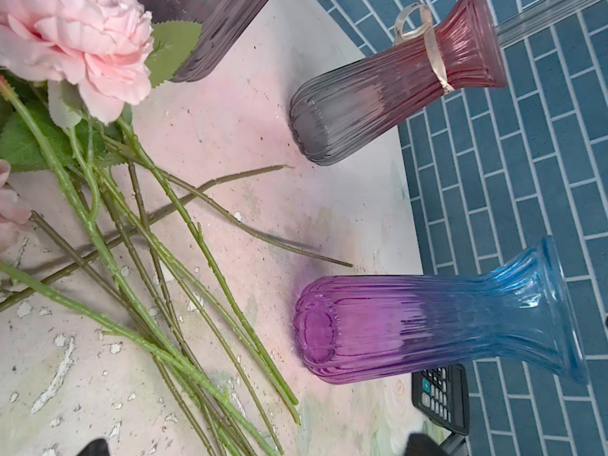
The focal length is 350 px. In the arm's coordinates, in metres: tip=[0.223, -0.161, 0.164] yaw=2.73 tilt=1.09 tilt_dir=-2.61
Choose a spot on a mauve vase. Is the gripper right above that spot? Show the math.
Mauve vase: at (349, 104)
Spot straight below the gripper: (35, 417)
Error right in the picture ≈ 0.242 m
Error up in the picture ≈ 0.293 m
Picture right, in the arm's axes = (cos(yaw), sin(yaw)) = (cos(2.73), sin(2.73)) = (-0.916, 0.400)
Picture up, in the arm's axes = (-sin(yaw), cos(yaw)) = (-0.400, -0.916)
Move = error right * picture right + error up * picture up = 0.242 * (-0.916, 0.400) + 0.293 * (-0.400, -0.916) = (-0.339, -0.172) m
Goal = tip + move = (0.223, -0.161) + (-0.339, -0.172) = (-0.116, -0.333) m
Length of the move = sqrt((-0.339)^2 + (-0.172)^2) = 0.380 m
Lined up (within 0.02 m)? 0.380 >= 0.02, so no
